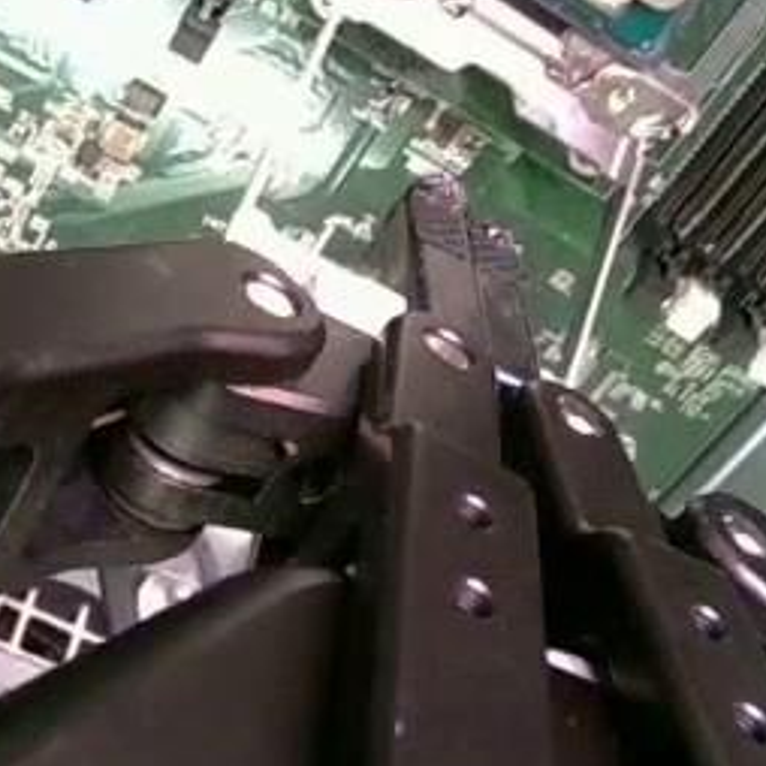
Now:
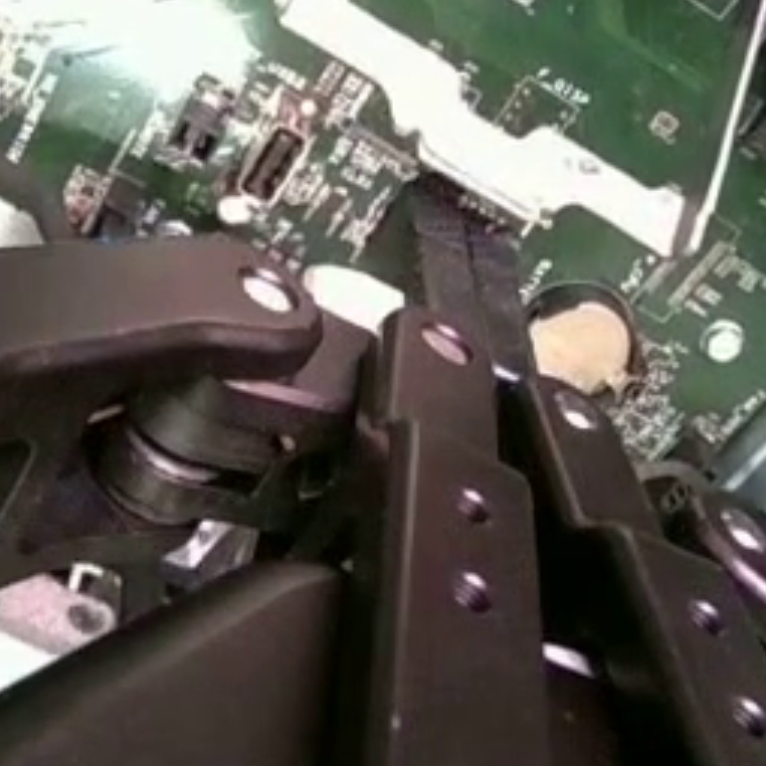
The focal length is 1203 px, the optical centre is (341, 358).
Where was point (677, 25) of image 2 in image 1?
[568, 203]
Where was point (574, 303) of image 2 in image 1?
hidden
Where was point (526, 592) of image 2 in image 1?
on the gripper
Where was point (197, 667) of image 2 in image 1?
on the gripper
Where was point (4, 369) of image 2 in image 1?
on the gripper
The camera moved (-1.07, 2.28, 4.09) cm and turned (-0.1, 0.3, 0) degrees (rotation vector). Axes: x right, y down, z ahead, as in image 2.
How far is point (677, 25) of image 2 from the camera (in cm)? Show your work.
In image 1: (568, 203)
Lens distortion: small
Without the rotation = (568, 203) rotated by (0.1, -0.3, 0) degrees = (562, 201)
Parallax in y = 201 - 25 = 176 px
Pixels from centre = 201 - 358 = -157 px
Depth = (focal length * move down - pixels from centre * move ahead) / parallax = (1203 * 2.28 - (-157) * 4.09) / 176 = (2742.84 - (-642.13)) / 176 = 3384.97 / 176 = 19.2 cm
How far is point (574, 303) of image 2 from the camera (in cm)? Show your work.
In image 1: hidden, so can't triangulate
Depth by eye ~ 21.0 cm
